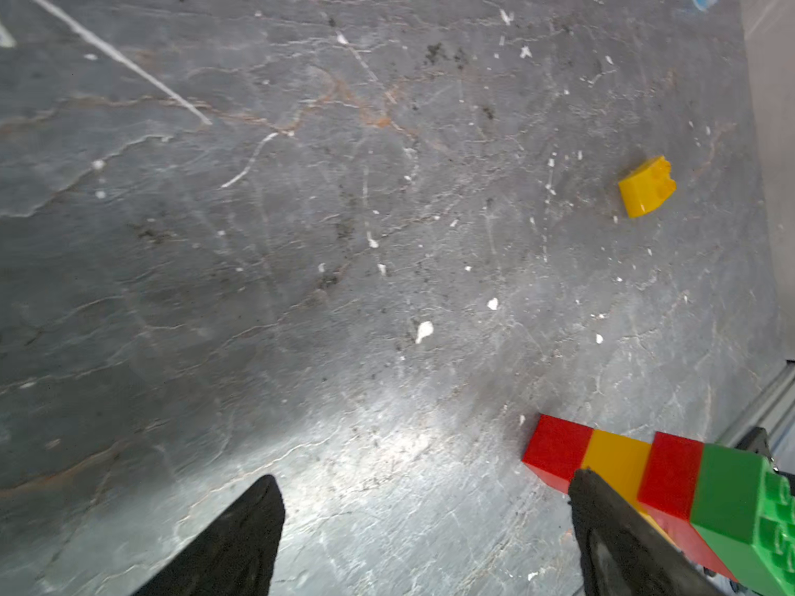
More than 70 mm wide: is that true of the yellow brick @ column 647, row 186? (yes/no)
=> no
Would you say the yellow brick @ column 647, row 186 or the green brick @ column 749, row 519 is farther from the camera?
=> the yellow brick
